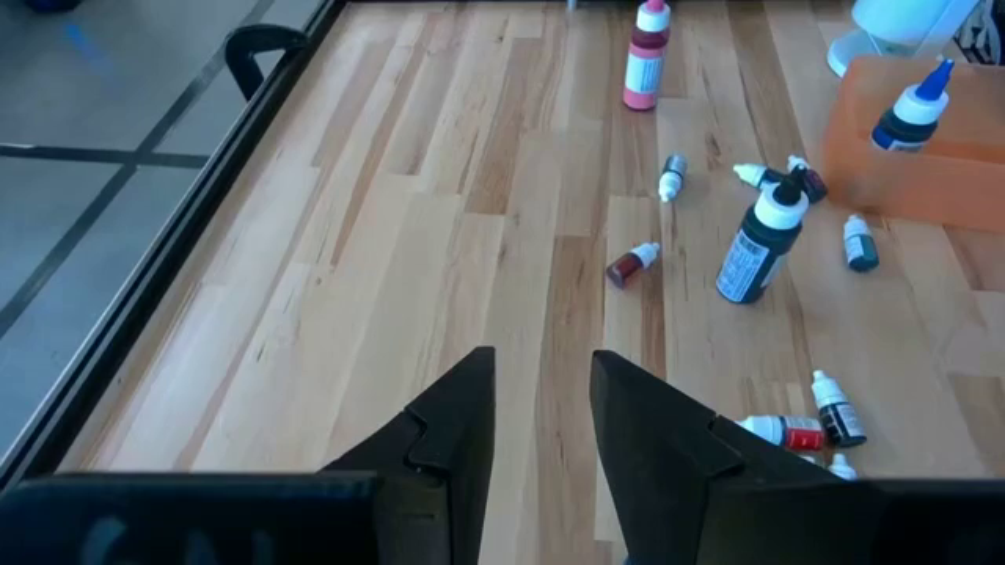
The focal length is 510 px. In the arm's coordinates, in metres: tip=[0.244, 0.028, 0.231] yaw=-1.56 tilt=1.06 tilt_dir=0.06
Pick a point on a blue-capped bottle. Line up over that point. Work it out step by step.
Blue-capped bottle: pixel (914, 113)
Going straight down, the gripper lands: below the image
Gap right in the image ≈ 0.262 m
Gap up in the image ≈ 0.260 m
Image right, in the arm's axes = (cos(yaw), sin(yaw)) = (cos(-1.56), sin(-1.56)) = (0.011, -1.000)
Image up, in the arm's axes = (-sin(yaw), cos(yaw)) = (1.000, 0.011)
Move = gap right × image right + gap up × image up = 0.262 × (0.011, -1.000) + 0.260 × (1.000, 0.011) = (0.263, -0.259) m
New position = tip + move = (0.244, 0.028) + (0.263, -0.259) = (0.507, -0.231) m
Length of the move = √(0.263² + (-0.259)²) = 0.369 m
Lined up already (within 0.02 m)? 0.369 ≥ 0.02, so no
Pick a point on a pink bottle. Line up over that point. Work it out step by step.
Pink bottle: pixel (644, 65)
Going straight down, the gripper lands: below the image
Gap right in the image ≈ 0.105 m
Gap up in the image ≈ 0.406 m
Image right, in the arm's axes = (cos(yaw), sin(yaw)) = (cos(-1.56), sin(-1.56)) = (0.011, -1.000)
Image up, in the arm's axes = (-sin(yaw), cos(yaw)) = (1.000, 0.011)
Move = gap right × image right + gap up × image up = 0.105 × (0.011, -1.000) + 0.406 × (1.000, 0.011) = (0.407, -0.101) m
New position = tip + move = (0.244, 0.028) + (0.407, -0.101) = (0.651, -0.073) m
Length of the move = √(0.407² + (-0.101)²) = 0.419 m
Lined up already (within 0.02 m)? 0.419 ≥ 0.02, so no
